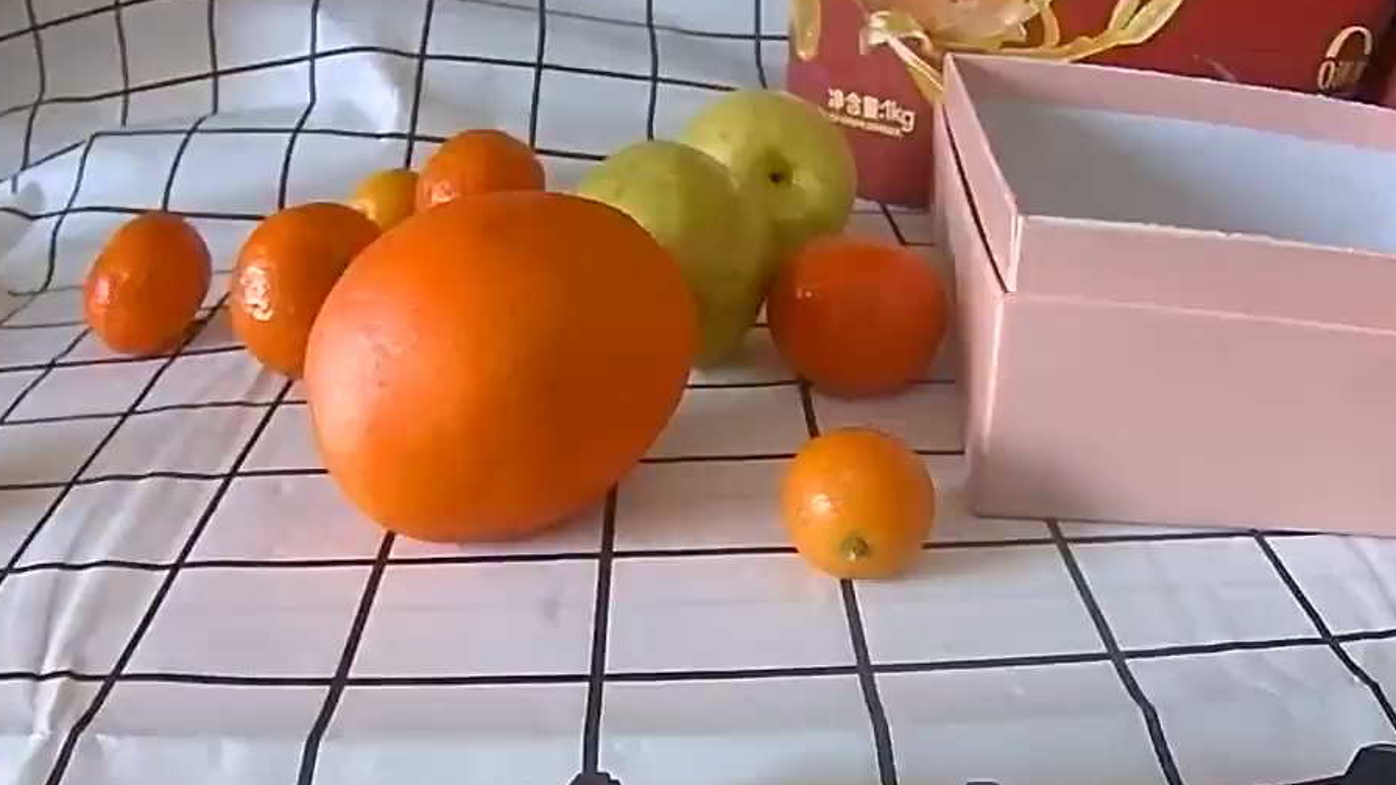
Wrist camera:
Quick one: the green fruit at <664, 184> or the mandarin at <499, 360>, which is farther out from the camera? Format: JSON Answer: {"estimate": "green fruit"}
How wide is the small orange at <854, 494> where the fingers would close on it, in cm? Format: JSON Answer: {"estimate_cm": 2.9}
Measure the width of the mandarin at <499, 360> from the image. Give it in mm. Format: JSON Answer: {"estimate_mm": 78}
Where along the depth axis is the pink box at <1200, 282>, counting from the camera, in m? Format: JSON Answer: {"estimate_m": 0.219}
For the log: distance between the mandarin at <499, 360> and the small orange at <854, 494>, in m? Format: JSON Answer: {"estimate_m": 0.070}
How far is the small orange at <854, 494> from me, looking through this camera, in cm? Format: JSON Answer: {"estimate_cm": 21.8}
